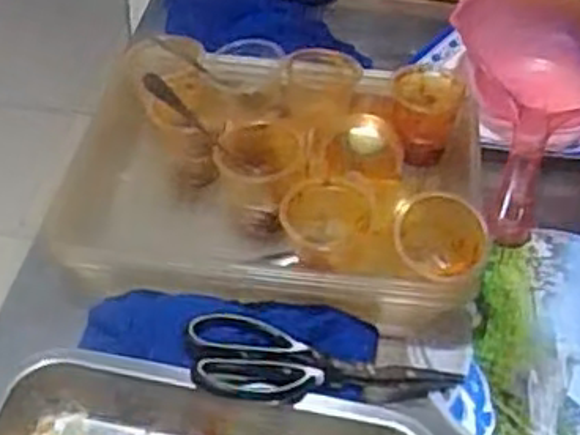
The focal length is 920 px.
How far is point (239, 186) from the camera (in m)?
0.685
